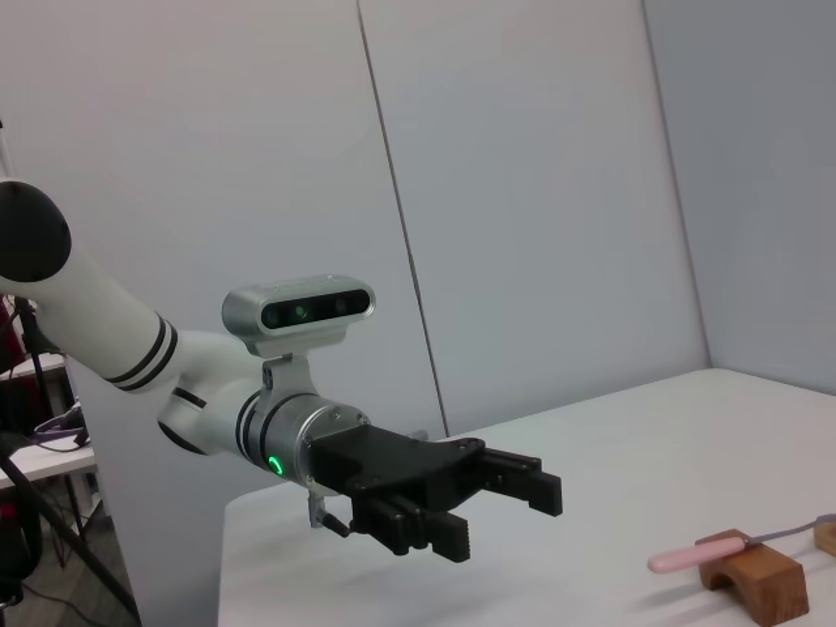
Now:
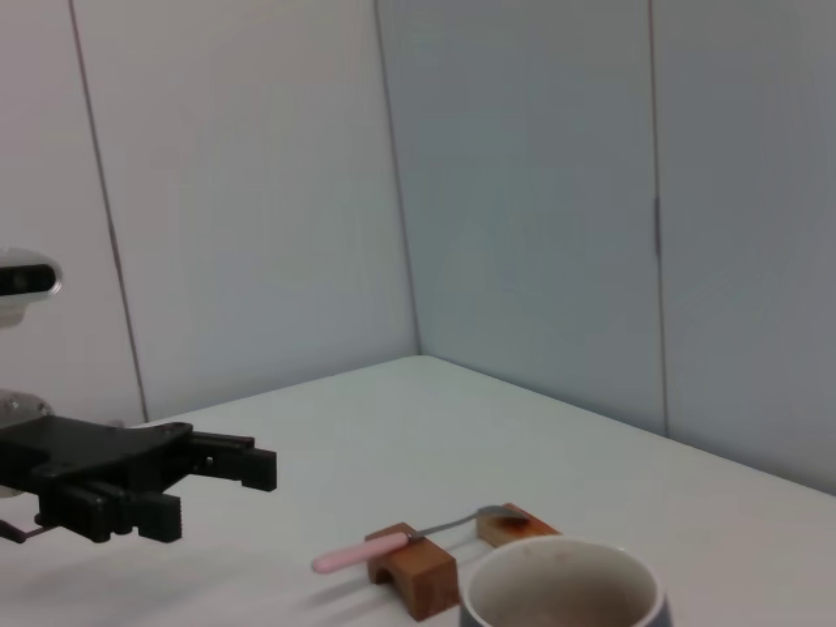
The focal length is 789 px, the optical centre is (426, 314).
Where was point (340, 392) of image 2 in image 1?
[629, 405]
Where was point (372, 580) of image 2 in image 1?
[706, 586]
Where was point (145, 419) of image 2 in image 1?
[445, 432]
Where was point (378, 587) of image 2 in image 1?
[712, 593]
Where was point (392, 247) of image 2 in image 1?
[675, 257]
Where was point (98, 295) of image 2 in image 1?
[402, 317]
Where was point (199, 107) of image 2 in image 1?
[484, 137]
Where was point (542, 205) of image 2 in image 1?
out of view
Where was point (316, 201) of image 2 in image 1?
[595, 216]
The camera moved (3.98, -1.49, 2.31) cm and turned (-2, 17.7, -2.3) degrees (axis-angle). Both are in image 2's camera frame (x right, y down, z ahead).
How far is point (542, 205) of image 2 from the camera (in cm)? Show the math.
Same point in image 1: out of view, so can't triangulate
Depth ~ 74.2 cm
